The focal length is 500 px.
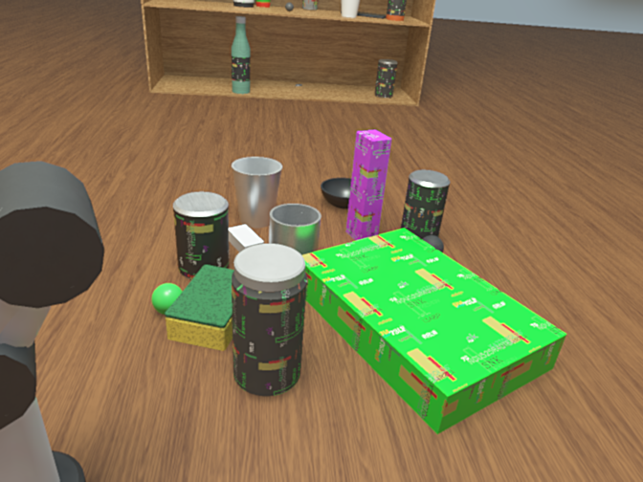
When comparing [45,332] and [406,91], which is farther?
[406,91]

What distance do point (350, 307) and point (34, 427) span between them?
13.59 inches

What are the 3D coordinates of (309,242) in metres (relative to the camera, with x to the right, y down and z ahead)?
(-0.017, 0.002, 0.729)

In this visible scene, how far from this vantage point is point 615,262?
2.819 ft

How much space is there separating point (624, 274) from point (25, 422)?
2.792 feet

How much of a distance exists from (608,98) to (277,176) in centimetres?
185.1

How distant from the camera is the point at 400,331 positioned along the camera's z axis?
568 mm

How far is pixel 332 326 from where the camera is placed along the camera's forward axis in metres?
0.651

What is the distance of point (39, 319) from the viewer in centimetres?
31.8

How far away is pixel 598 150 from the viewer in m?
1.426

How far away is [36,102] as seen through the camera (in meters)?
1.428

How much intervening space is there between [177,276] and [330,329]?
9.50 inches

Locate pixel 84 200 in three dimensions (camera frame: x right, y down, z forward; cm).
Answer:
(-14.6, -2.5, 31.3)

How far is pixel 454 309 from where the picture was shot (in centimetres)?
61.2

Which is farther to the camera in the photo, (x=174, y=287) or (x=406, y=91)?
(x=406, y=91)

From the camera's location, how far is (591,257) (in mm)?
868
